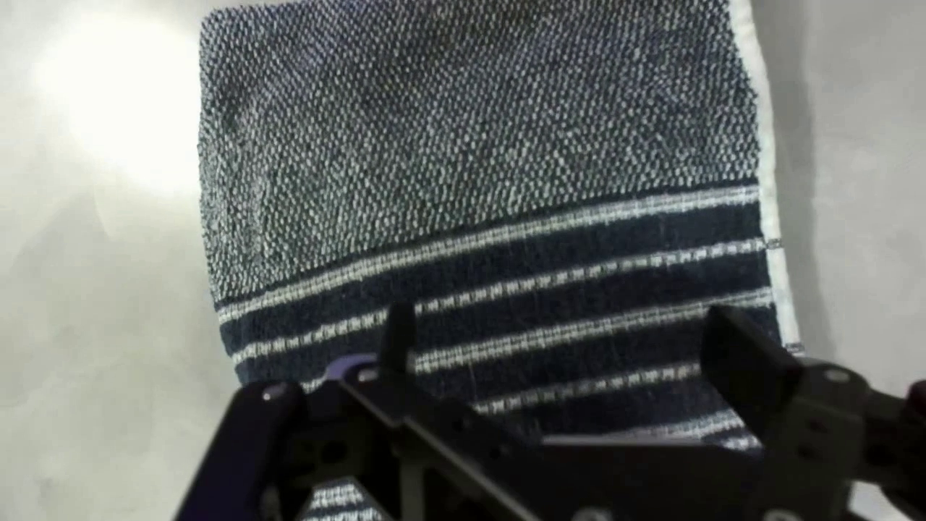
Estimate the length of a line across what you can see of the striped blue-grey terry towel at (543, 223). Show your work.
Actual span ≈ 22.7 cm
Opposite edges: (202, 223), (778, 223)
Span in the image = 778 − 202 = 576 px
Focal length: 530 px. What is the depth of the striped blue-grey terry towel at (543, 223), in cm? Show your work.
Distance from the camera = focal length × actual span ÷ span in the image = 530 × 22.7 ÷ 576 = 20.9 cm
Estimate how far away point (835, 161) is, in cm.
21.2
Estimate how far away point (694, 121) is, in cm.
19.2
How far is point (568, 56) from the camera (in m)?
0.203
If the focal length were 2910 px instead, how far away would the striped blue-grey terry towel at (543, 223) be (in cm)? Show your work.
Distance from the camera = focal length × actual span ÷ span in the image = 2910 × 22.7 ÷ 576 = 114.7 cm
